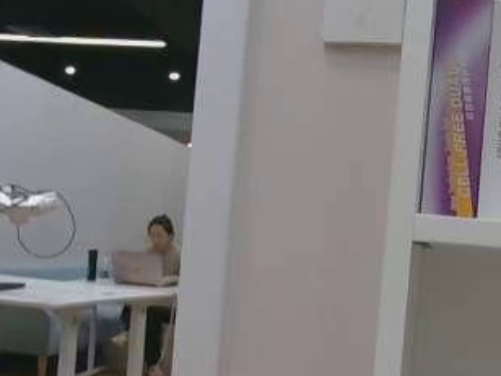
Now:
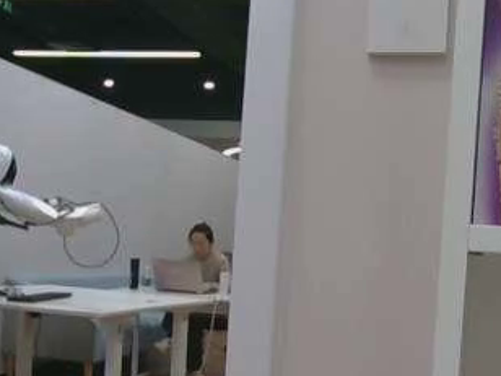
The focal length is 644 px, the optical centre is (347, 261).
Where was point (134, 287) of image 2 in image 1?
[91, 279]
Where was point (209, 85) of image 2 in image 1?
[174, 76]
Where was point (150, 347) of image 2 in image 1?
[107, 340]
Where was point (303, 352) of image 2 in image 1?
[252, 343]
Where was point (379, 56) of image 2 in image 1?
[335, 45]
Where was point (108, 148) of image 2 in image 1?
[66, 137]
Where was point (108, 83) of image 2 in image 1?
[69, 70]
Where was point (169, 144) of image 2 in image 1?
[131, 134]
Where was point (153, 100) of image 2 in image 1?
[115, 88]
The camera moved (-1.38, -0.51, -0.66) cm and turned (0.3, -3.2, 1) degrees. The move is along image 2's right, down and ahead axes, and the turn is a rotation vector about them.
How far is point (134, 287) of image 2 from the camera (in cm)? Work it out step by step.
Same point in image 1: (91, 279)
Lens distortion: small
Without the rotation = (91, 279) rotated by (-0.3, 3.2, -1) degrees = (132, 286)
Disparity in x = 132 - 134 = -2 px, too small to triangulate
Depth by eye ~ 403.5 cm
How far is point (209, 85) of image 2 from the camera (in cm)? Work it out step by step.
Same point in image 1: (174, 76)
Lens distortion: small
Without the rotation = (174, 76) rotated by (-0.3, 3.2, -1) degrees = (209, 85)
Disparity in x = 209 - 209 = 0 px, too small to triangulate
Depth by eye ~ 595.6 cm
